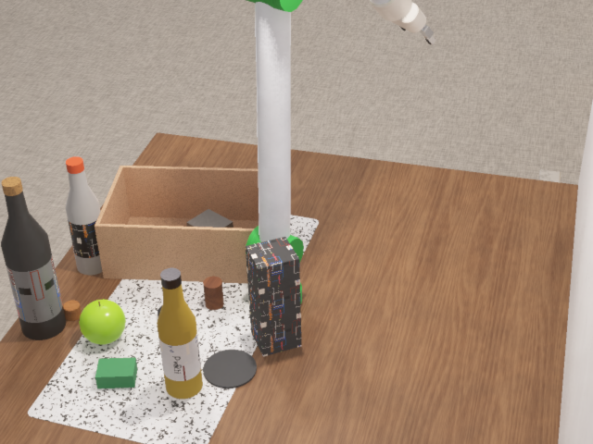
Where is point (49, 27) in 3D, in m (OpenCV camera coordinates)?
(-1.114, -0.880, 4.478)

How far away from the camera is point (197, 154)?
2.177 m

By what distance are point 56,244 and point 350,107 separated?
128.5 cm

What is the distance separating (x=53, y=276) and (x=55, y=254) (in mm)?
1488

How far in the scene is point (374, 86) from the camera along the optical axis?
3.953 metres

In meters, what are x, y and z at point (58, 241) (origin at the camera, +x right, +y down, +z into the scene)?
(-0.756, 0.063, 3.156)

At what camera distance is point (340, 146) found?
3588 mm

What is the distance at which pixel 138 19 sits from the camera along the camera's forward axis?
452.2cm

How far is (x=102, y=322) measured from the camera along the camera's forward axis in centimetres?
164.2

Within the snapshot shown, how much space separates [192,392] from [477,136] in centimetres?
228.5

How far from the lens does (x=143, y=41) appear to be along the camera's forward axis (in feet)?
14.235

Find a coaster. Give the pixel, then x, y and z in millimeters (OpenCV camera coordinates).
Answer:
[230,368], at (-109, 241, 1626)

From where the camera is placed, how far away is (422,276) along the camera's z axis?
71.58 inches

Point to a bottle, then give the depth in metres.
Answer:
(82, 218), 1.767 metres

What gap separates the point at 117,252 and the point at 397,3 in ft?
2.187

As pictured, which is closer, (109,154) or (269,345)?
(269,345)

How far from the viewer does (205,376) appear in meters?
1.613

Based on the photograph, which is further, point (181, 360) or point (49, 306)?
point (49, 306)

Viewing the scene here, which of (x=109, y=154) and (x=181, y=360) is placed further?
(x=109, y=154)
